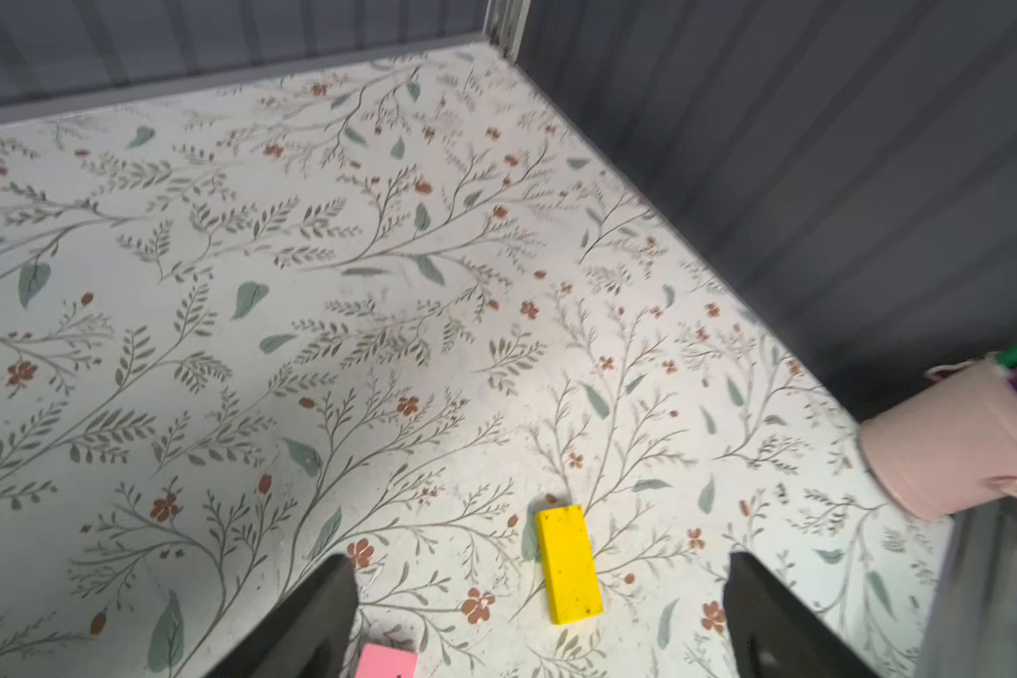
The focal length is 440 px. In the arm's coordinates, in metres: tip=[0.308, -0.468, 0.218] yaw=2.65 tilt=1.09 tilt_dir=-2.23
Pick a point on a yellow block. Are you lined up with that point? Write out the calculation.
Yellow block: at (573, 593)
Going straight down, the gripper lands at: (429, 618)
Offset right in the image ≈ 0.084 m
Offset up in the image ≈ 0.013 m
Image right, in the arm's axes = (cos(yaw), sin(yaw)) = (cos(2.65), sin(2.65)) = (-0.882, 0.472)
Image up, in the arm's axes = (-sin(yaw), cos(yaw)) = (-0.472, -0.882)
Move = offset right × image right + offset up × image up = 0.084 × (-0.882, 0.472) + 0.013 × (-0.472, -0.882) = (-0.080, 0.028) m
New position = tip + move = (0.308, -0.468) + (-0.080, 0.028) = (0.228, -0.440) m
Length of the move = √((-0.080)² + 0.028²) = 0.085 m
Lined up (within 0.02 m)? 0.085 ≥ 0.02, so no
